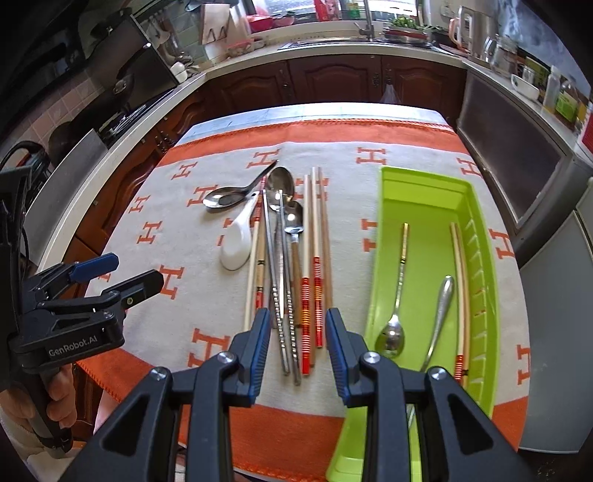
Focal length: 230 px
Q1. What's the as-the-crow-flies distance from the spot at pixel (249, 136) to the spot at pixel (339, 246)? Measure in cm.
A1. 31.4cm.

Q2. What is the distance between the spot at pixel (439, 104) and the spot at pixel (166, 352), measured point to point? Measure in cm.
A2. 116.2cm.

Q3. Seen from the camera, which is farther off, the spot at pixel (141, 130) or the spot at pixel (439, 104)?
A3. The spot at pixel (439, 104).

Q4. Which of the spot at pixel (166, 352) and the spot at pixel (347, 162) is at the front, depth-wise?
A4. The spot at pixel (166, 352).

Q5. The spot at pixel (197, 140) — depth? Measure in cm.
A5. 45.0cm.

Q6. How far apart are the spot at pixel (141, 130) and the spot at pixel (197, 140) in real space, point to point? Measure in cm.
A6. 20.6cm.

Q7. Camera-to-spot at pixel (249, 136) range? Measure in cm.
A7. 40.2cm.

